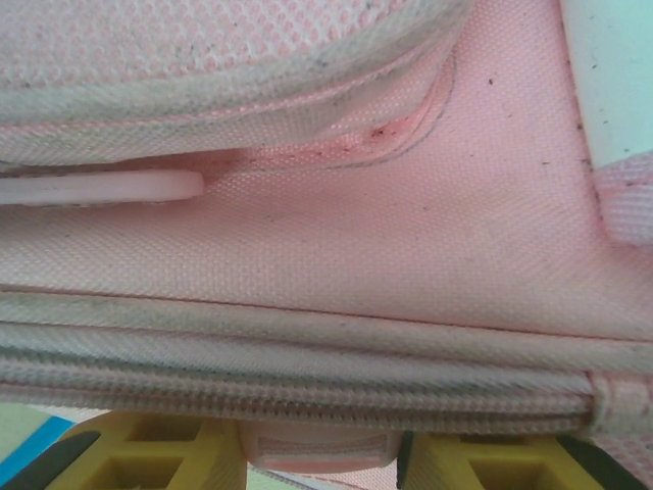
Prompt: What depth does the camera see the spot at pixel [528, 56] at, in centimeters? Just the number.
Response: 7.1

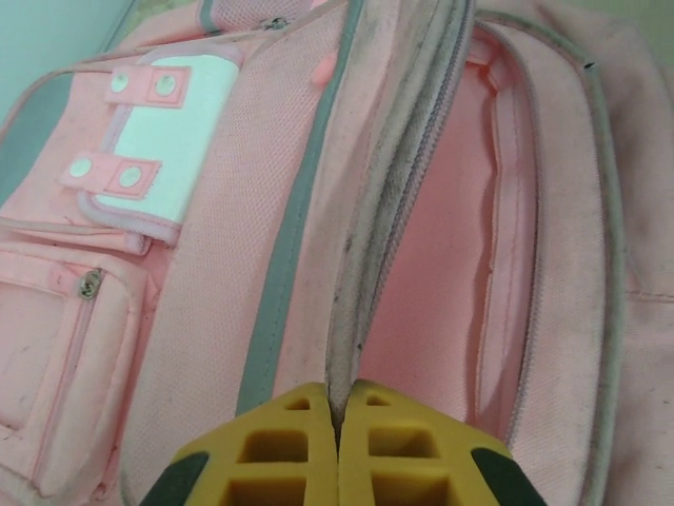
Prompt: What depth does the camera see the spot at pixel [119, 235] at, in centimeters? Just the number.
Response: 21.8

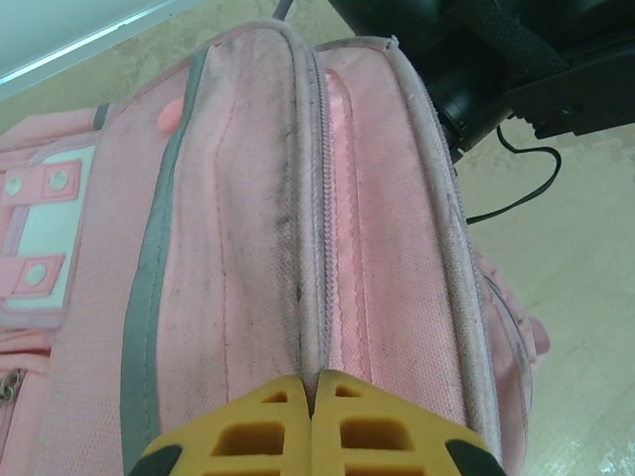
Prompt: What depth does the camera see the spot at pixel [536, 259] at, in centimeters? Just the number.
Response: 37.4

